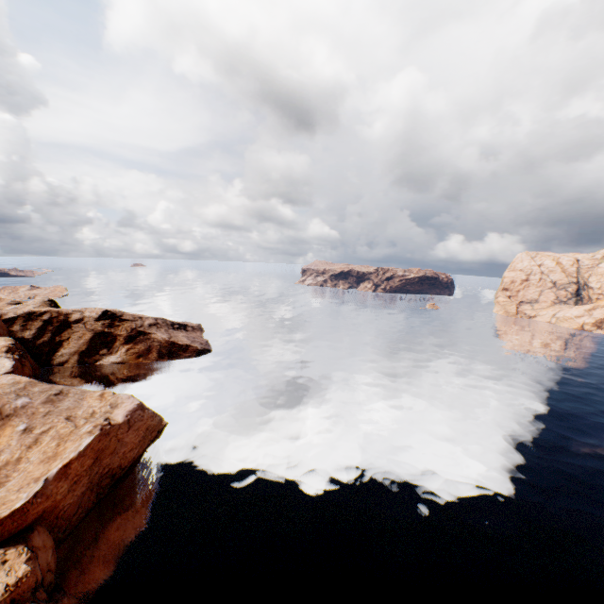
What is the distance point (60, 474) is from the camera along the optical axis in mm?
22453

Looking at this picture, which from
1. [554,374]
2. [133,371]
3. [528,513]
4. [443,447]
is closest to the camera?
[528,513]

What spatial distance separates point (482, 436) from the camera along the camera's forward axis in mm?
40531

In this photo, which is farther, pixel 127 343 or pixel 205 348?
pixel 205 348

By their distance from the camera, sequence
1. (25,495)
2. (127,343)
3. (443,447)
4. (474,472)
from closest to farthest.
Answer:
(25,495) → (474,472) → (443,447) → (127,343)

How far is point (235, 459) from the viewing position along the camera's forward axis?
111 ft

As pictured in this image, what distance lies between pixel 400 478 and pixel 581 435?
30.0 m

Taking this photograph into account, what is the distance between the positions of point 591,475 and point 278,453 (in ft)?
116

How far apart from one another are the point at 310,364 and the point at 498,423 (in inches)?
1305

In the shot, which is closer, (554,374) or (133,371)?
(133,371)

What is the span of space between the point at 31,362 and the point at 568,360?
112 m

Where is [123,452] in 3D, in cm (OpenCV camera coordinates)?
(-1674, 1409, 2827)

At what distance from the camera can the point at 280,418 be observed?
139 feet

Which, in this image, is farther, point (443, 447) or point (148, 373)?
point (148, 373)

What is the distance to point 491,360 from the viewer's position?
7069 cm

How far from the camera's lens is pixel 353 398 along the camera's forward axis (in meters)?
49.2

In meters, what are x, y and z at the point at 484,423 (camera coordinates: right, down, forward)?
(26.49, 17.59, 43.81)

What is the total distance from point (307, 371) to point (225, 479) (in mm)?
30099

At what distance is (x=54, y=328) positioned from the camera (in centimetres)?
5691

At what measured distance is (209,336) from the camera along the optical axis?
7838cm

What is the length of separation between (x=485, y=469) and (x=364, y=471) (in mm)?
13989

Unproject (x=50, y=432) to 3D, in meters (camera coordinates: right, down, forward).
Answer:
(-22.49, 11.69, 27.00)

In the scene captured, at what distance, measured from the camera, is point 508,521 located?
27.6 metres
